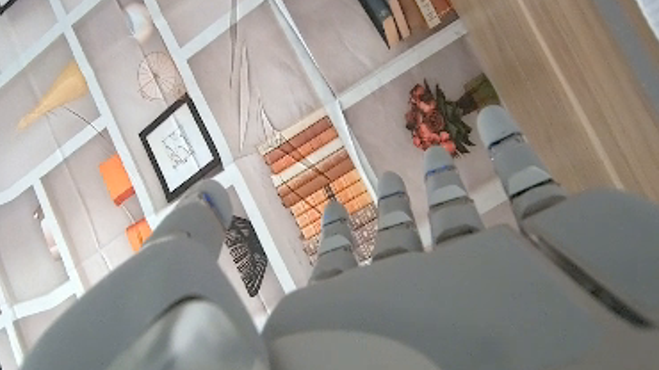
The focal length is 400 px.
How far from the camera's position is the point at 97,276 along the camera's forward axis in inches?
22.48

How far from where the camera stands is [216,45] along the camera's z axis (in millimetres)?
521

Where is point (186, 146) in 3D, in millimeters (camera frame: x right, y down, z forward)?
(-201, -50, 536)

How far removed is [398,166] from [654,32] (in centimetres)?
30.8

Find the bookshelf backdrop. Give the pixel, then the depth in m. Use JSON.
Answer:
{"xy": [186, 36], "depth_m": 0.529}

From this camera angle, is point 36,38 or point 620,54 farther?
point 36,38

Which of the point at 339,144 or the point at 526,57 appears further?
the point at 339,144

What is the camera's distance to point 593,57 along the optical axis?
0.883 feet

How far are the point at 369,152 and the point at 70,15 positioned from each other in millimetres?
492

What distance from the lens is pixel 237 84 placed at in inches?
20.42

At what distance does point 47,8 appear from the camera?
1.871 ft

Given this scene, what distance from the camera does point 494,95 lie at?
0.490 m

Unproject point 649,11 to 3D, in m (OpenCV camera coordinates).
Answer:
(0.154, -0.078, 0.199)

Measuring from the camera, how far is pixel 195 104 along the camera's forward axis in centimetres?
53.0

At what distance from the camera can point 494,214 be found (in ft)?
1.616

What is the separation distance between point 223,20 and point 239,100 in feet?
0.342

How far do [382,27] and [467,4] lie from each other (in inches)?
3.96
